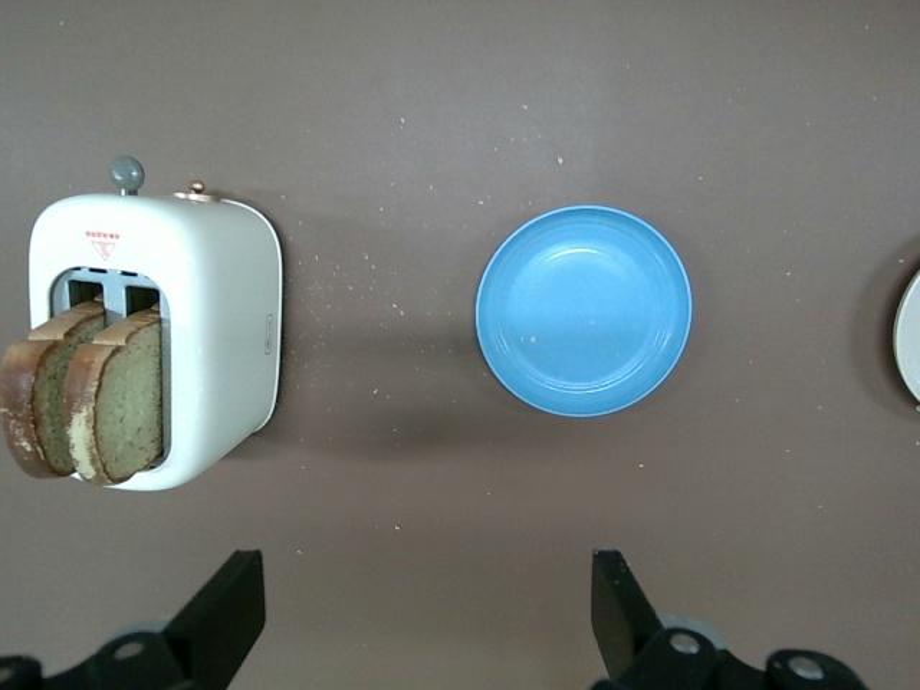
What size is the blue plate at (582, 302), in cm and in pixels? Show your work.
Physical size ≈ 19.9 cm
Edge pixels: (476, 311), (690, 311)
Size in the image = 690 - 476 = 214 px
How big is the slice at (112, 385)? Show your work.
Physical size ≈ 10.3 cm
Edge pixels: (111, 326), (114, 481)
Size in the image = √((114 - 111)² + (481 - 326)²) = 155 px
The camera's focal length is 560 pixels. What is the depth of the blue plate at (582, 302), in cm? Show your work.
Distance = focal length × physical size / size in the image = 560 × 19.9 / 214 = 52.1 cm
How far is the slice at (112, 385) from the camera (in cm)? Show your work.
Distance = focal length × physical size / size in the image = 560 × 10.3 / 155 = 37.2 cm
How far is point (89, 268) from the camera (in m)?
0.39
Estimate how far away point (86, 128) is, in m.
0.52
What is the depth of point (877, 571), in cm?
58.8
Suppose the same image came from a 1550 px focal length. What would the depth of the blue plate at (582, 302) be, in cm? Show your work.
Distance = focal length × physical size / size in the image = 1550 × 19.9 / 214 = 144.1 cm
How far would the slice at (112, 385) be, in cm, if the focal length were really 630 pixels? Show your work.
Distance = focal length × physical size / size in the image = 630 × 10.3 / 155 = 41.9 cm
